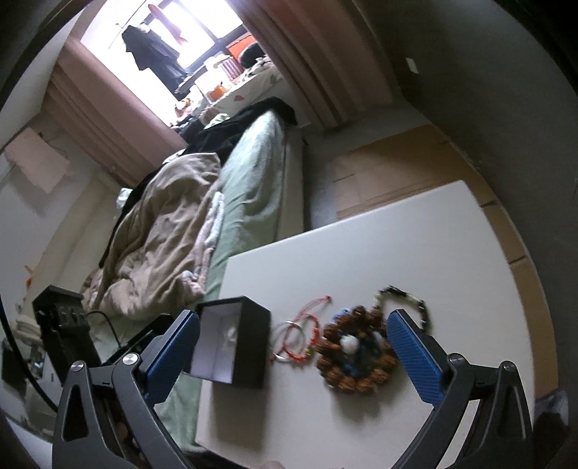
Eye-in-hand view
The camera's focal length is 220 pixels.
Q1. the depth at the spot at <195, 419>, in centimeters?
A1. 25.5

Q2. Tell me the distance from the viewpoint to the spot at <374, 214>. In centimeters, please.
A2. 29.8

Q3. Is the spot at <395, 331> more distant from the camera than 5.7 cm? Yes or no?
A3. yes

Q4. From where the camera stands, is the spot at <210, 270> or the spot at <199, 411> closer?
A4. spot at <199, 411>

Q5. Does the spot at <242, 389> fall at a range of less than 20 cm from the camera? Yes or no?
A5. no

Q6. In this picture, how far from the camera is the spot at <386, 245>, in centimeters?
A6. 26.2

